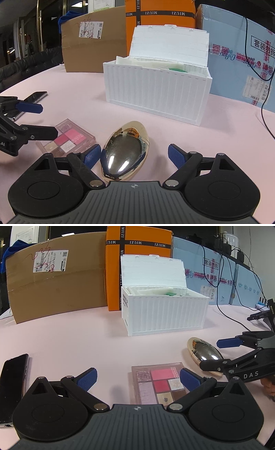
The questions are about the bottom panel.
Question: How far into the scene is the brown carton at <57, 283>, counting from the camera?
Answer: About 0.349 m

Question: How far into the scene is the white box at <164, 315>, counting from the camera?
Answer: About 0.288 m

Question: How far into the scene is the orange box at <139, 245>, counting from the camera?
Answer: About 0.315 m

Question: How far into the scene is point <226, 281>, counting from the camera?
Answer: About 0.540 m

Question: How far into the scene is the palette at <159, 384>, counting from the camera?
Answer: About 0.173 m

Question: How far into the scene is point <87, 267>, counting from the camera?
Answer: About 0.360 m

